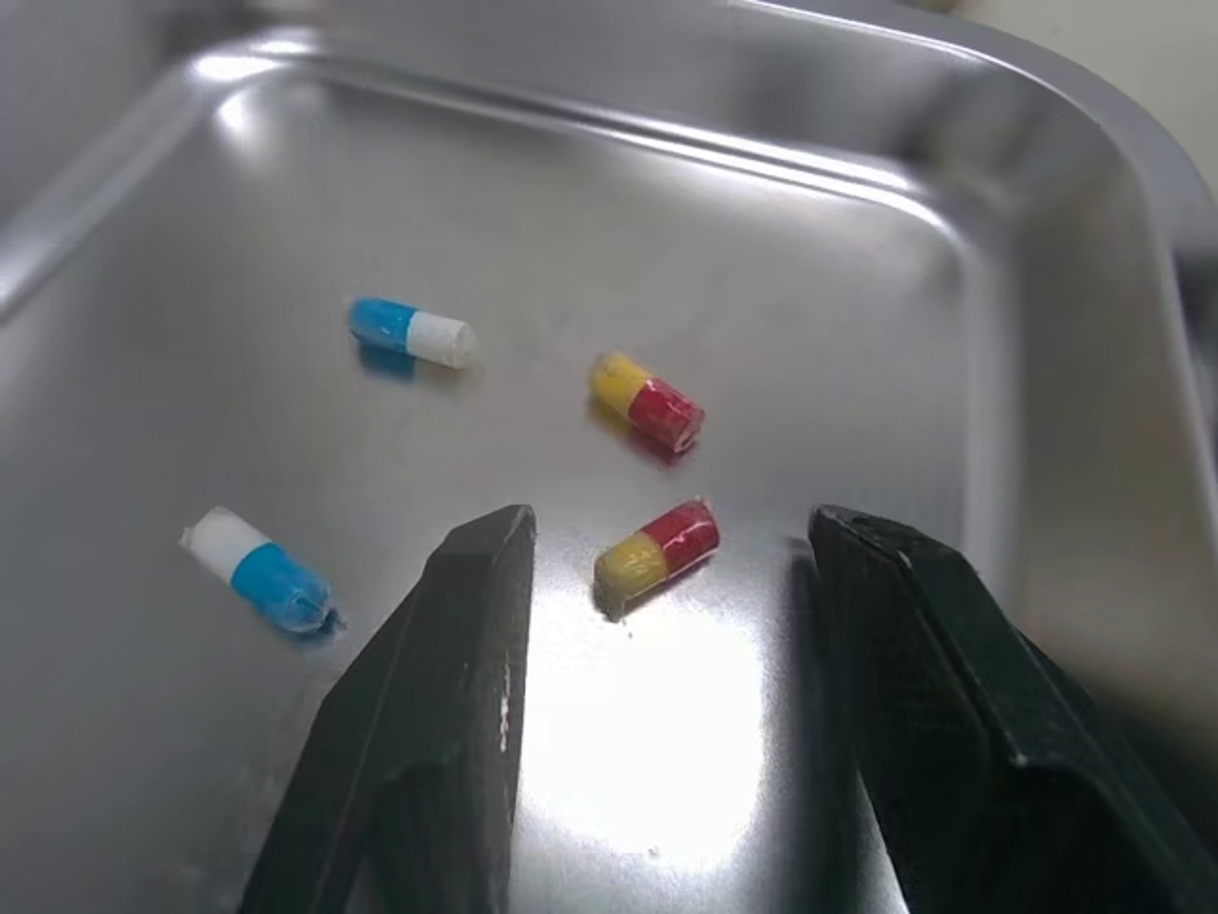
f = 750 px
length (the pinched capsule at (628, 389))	0.8 in.
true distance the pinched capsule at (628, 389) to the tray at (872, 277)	2.3 in.
